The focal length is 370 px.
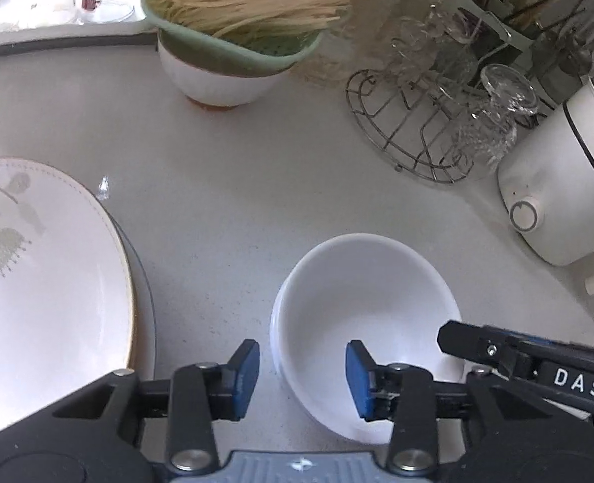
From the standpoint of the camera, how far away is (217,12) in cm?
23.1

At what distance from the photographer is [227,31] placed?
24.2 centimetres

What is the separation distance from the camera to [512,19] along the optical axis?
0.378 metres

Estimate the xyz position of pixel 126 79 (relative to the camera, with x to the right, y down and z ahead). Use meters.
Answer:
(-0.156, -0.150, 0.299)

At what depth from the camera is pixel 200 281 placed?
24.1cm

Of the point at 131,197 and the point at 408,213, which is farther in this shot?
the point at 408,213

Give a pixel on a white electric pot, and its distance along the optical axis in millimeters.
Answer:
(579, 181), 306 millimeters

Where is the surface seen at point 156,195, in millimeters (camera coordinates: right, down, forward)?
(-101, -34, 258)

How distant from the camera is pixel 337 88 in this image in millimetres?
388

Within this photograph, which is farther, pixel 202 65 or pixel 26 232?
pixel 202 65

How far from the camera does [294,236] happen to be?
283 mm

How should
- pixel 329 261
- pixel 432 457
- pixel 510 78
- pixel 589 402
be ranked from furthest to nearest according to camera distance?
pixel 510 78 → pixel 329 261 → pixel 589 402 → pixel 432 457

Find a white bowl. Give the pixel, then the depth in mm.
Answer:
(368, 308), 219 mm

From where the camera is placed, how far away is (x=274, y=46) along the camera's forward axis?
242 mm

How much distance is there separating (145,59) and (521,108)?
0.352m

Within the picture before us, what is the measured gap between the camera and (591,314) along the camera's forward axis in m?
0.395

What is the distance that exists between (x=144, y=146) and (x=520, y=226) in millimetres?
383

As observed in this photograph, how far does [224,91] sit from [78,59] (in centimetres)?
17.4

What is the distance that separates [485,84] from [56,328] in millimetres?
365
